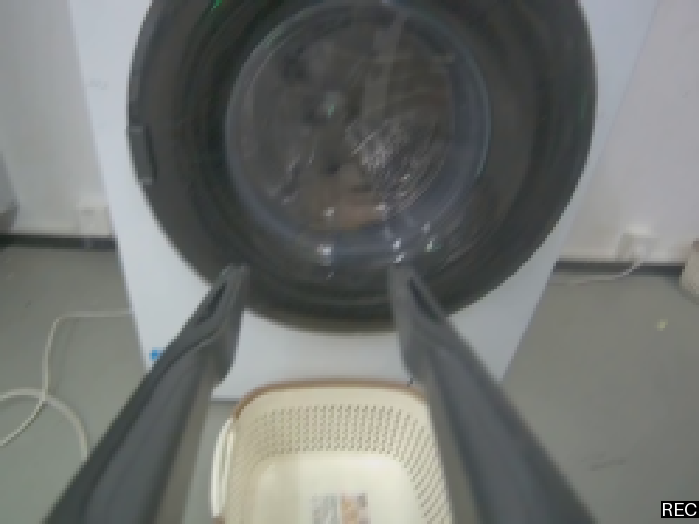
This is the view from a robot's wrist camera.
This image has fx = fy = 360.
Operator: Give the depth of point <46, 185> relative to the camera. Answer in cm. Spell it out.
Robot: Ninety-five centimetres.
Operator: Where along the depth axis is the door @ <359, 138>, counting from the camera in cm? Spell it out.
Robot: Forty-five centimetres.
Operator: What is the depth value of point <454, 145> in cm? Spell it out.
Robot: Forty-five centimetres.
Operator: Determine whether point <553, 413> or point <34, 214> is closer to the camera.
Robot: Point <553, 413>.
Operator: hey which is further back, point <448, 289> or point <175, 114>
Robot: Point <448, 289>.
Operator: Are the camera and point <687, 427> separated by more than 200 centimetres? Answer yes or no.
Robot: No.
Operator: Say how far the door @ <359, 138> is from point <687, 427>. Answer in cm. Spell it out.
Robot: Eighty-six centimetres.
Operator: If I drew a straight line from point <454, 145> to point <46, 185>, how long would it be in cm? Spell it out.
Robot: One hundred thirteen centimetres.
